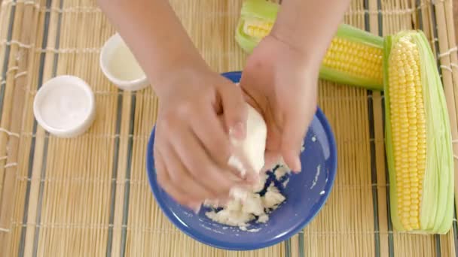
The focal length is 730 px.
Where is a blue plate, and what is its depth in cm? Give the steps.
Position in the image: (284, 216)
Edges: (178, 227), (335, 168)
Apparent size = sqrt((335 - 178)^2 + (227 - 168)^2) = 168 px
Actual size ≈ 15.2 cm
Depth = focal length * actual size / apparent size = 730 * 15.2 / 168 = 66.0 cm
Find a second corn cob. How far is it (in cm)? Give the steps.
Position in the image: (416, 137)
Edges: (407, 31), (425, 231)
Apparent size = sqrt((425 - 407)^2 + (231 - 31)^2) = 201 px
Actual size ≈ 18.7 cm
Depth = focal length * actual size / apparent size = 730 * 18.7 / 201 = 67.9 cm
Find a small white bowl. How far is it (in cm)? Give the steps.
Position in the image: (65, 106)
Edges: (37, 92), (93, 120)
Apparent size = sqrt((93 - 37)^2 + (120 - 92)^2) = 63 px
Actual size ≈ 6.3 cm
Depth = focal length * actual size / apparent size = 730 * 6.3 / 63 = 73.0 cm
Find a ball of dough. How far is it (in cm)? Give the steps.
Position in the image: (251, 144)
Edges: (244, 173), (258, 112)
Apparent size = sqrt((258 - 244)^2 + (173 - 112)^2) = 63 px
Actual size ≈ 5.0 cm
Depth = focal length * actual size / apparent size = 730 * 5.0 / 63 = 57.9 cm
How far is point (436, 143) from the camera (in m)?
0.671
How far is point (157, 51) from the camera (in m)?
0.576
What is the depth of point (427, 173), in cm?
66.6
